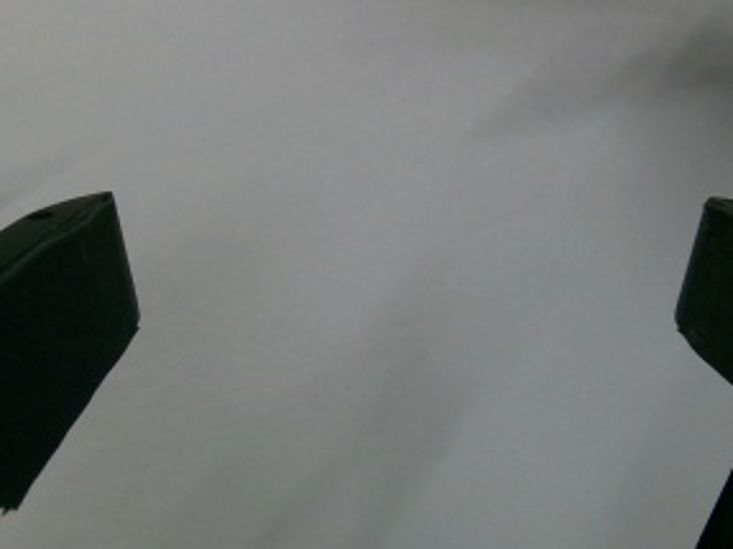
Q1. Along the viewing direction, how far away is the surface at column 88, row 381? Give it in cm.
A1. about 7.7 cm

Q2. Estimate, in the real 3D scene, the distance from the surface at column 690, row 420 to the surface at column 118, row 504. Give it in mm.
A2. about 184 mm

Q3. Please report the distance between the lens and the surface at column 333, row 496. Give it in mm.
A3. about 166 mm

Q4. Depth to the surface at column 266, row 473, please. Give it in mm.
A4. about 169 mm

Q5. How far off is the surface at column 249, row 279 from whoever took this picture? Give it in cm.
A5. about 20.6 cm

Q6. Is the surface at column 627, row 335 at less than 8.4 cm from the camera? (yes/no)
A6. no

